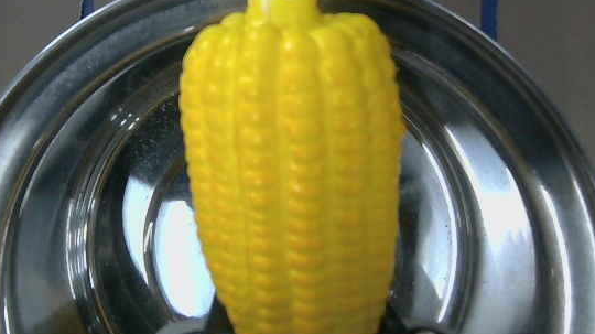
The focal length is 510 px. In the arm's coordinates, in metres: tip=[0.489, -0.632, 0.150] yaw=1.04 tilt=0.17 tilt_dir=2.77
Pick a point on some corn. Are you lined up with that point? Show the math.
Corn: pixel (293, 129)
Where the gripper would land: (293, 298)
Error right in the image ≈ 0.000 m
Error up in the image ≈ 0.051 m
Image right, in the arm's axes = (cos(yaw), sin(yaw)) = (cos(1.04), sin(1.04)) = (0.506, 0.862)
Image up, in the arm's axes = (-sin(yaw), cos(yaw)) = (-0.862, 0.506)
Move = error right * image right + error up * image up = 0.000 * (0.506, 0.862) + 0.051 * (-0.862, 0.506) = (-0.044, 0.026) m
New position = tip + move = (0.489, -0.632) + (-0.044, 0.026) = (0.445, -0.606) m
Distance to move = sqrt((-0.044)^2 + 0.026^2) = 0.051 m
Lined up (within 0.02 m)? 0.051 >= 0.02, so no
